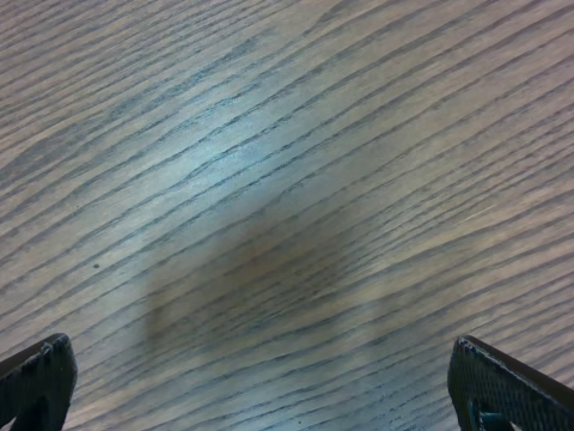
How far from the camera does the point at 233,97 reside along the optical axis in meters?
0.176

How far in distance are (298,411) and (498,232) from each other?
0.407 ft

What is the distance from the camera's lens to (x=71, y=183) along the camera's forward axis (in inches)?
6.75

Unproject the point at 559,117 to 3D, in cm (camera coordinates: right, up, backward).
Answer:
(12.6, 4.5, -18.7)

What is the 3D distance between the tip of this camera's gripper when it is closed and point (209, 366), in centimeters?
9.5

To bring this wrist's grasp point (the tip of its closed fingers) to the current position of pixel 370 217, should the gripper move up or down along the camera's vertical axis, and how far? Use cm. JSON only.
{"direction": "up", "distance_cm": 3.4}

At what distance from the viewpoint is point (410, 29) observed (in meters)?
0.182

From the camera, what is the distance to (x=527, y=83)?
18.6 cm

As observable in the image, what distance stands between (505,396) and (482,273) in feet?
0.390

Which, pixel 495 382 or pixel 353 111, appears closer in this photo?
pixel 495 382

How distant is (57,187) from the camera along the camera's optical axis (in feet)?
0.561

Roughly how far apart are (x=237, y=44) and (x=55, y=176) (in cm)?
10.3

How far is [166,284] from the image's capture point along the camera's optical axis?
0.175 meters

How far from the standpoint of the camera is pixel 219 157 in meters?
0.176

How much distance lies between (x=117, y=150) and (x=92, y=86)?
0.103ft

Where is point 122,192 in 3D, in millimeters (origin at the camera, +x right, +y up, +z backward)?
(-76, 11, -173)

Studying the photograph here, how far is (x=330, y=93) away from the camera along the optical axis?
18.0 cm

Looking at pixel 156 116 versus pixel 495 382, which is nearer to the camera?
pixel 495 382

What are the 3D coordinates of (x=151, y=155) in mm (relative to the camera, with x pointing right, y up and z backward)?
(-62, 28, -174)

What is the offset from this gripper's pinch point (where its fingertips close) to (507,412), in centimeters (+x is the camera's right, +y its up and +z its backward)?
(5.0, -0.4, 1.7)

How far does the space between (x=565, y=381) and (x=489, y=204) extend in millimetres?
90

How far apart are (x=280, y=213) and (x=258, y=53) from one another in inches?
2.92

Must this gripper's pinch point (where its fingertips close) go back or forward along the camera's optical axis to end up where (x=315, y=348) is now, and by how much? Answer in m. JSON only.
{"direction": "forward", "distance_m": 0.086}

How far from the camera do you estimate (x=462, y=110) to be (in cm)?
18.4

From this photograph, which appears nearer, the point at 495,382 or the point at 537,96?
the point at 495,382
